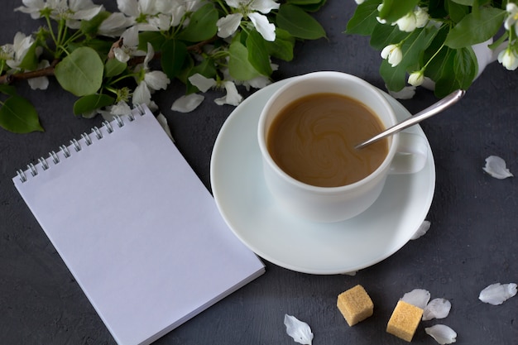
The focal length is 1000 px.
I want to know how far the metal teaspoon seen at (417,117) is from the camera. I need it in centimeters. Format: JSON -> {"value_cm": 63.7}
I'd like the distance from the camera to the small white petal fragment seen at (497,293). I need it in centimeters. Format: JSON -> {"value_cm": 68.6}
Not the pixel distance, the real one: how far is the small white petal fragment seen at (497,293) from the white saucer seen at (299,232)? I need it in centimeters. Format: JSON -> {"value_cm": 14.4}
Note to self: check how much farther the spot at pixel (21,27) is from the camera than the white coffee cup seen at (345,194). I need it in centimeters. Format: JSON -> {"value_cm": 14.8}
